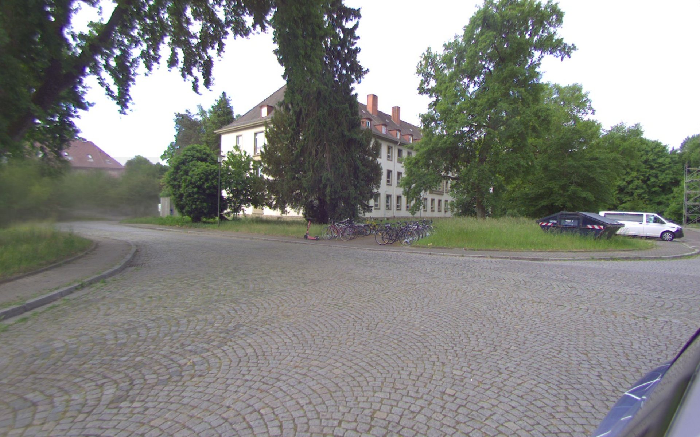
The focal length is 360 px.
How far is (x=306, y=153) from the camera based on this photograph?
84.9 feet

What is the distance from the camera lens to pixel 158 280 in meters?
8.04

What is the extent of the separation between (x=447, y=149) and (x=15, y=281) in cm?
3510

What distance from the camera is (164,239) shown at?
18455 mm

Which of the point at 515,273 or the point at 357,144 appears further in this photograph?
the point at 357,144

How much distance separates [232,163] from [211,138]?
2163cm

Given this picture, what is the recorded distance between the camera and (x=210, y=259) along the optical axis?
11159 mm

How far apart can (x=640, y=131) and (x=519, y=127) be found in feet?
99.7

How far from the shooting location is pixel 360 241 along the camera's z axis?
18871mm

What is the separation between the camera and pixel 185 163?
3019cm

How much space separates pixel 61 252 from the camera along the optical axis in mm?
10725

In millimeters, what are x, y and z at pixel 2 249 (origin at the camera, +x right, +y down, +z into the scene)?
(-9511, 932, 10030)

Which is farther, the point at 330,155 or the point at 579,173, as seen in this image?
the point at 579,173

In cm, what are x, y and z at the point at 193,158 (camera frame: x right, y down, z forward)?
(-1284, -451, 3054)

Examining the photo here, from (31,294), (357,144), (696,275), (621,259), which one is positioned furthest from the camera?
(357,144)

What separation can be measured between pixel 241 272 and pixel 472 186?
35.4 metres

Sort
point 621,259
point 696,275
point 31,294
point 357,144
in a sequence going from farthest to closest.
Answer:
point 357,144
point 621,259
point 696,275
point 31,294

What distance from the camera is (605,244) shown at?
16.3m

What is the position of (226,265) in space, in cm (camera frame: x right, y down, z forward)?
(-327, 136, 1001)

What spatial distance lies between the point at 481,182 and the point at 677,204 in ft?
236

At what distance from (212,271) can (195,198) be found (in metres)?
21.8

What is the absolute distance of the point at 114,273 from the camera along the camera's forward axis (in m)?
9.10
